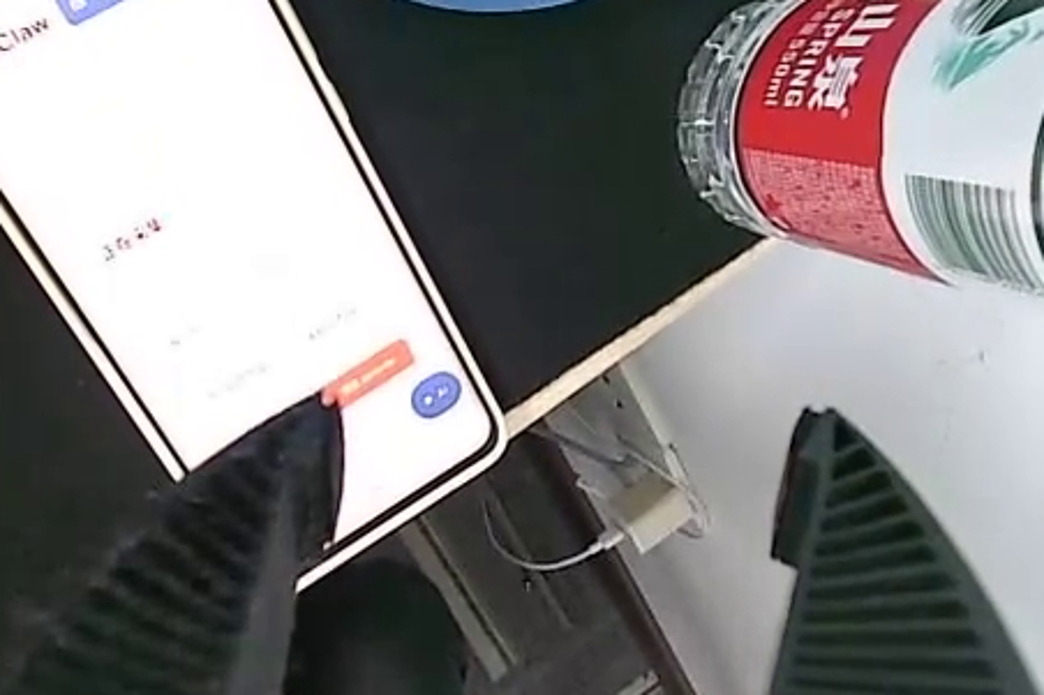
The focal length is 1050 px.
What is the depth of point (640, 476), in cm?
83.7
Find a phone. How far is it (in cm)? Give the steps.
Location: (183, 190)
Edges: (53, 304), (356, 136)
Size in the image = sqrt((356 - 53)^2 + (304 - 136)^2) = 346 px
Actual size ≈ 7.8 cm
Depth = focal length * actual size / size in the image = 1050 * 7.8 / 346 = 23.7 cm
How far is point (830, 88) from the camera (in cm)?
22.2
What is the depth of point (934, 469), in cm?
46.9
